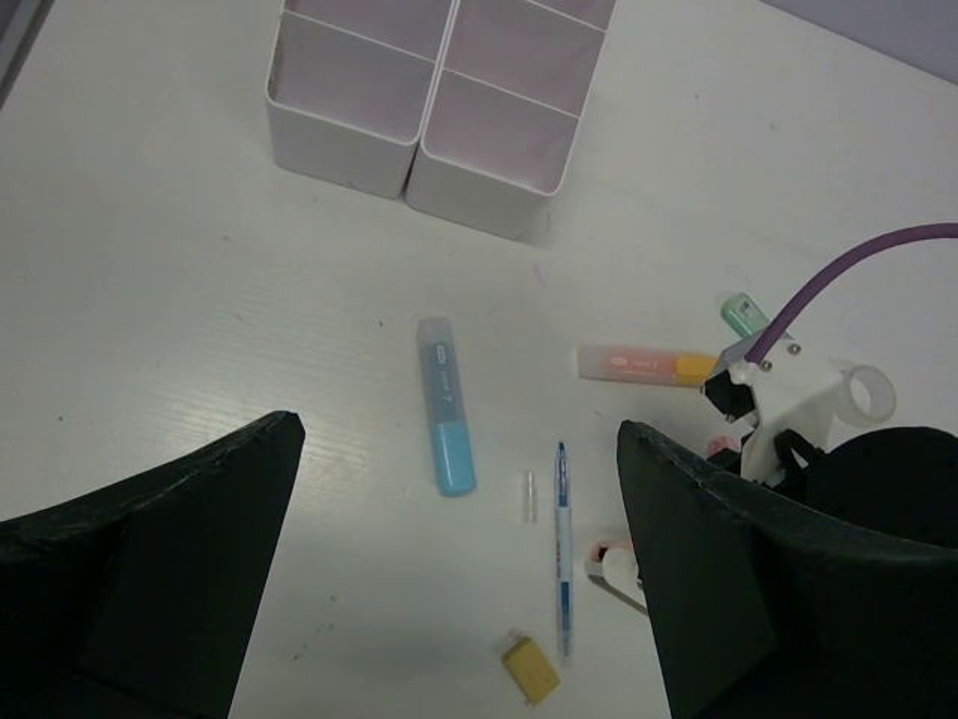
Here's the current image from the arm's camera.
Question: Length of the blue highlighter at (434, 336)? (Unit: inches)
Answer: 4.7

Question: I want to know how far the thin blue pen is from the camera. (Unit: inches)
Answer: 15.7

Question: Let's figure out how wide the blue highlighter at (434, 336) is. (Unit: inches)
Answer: 1.0

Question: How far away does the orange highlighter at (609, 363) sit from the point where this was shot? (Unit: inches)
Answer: 16.7

